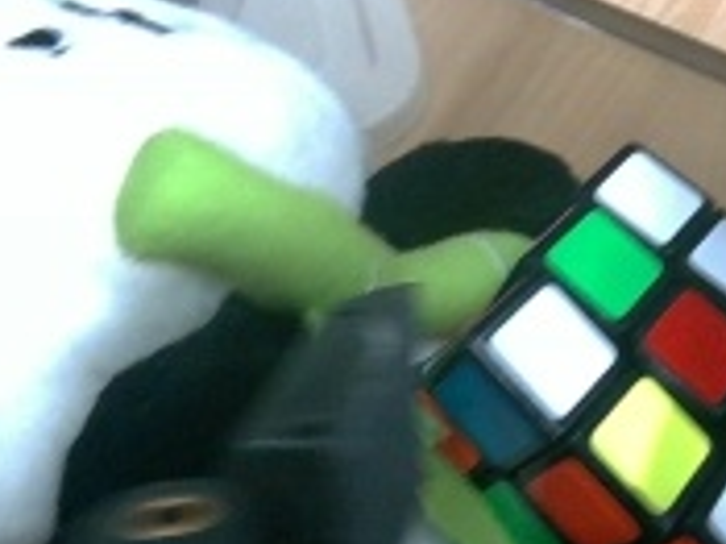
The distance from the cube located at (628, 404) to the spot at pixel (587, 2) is 10.0 centimetres.
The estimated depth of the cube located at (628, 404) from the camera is 11.8 centimetres.
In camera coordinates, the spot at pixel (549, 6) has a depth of 19.1 centimetres.
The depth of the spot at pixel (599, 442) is 11.5 centimetres.
